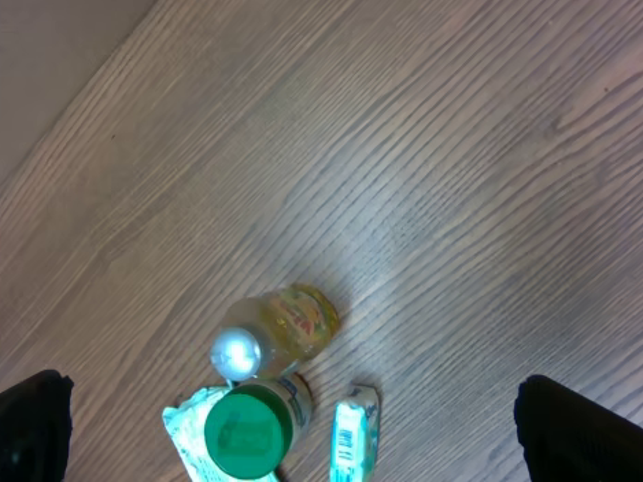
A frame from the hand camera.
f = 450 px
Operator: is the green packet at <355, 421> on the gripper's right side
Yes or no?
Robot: Yes
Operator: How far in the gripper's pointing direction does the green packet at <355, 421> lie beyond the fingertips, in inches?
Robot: 7.1
